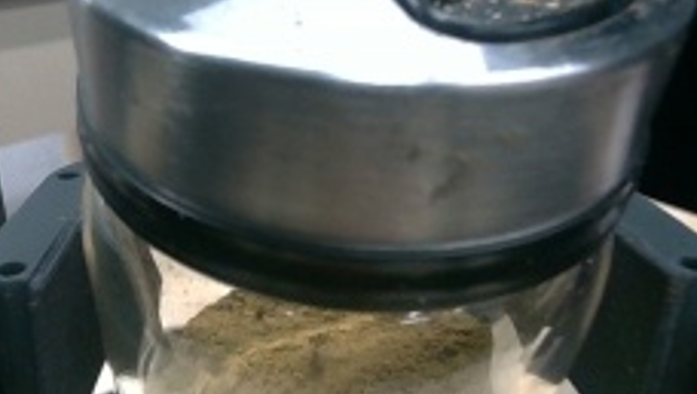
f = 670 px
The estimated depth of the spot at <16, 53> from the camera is 1.35m.
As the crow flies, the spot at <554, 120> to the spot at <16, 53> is 1.52m.
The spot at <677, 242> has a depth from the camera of 0.08m.
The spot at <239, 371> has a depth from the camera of 0.06m.
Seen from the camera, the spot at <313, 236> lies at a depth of 0.05m.
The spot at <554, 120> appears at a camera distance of 0.05m.
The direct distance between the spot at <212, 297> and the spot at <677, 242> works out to 0.06m.
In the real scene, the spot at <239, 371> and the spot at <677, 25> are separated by 0.05m, point to point.
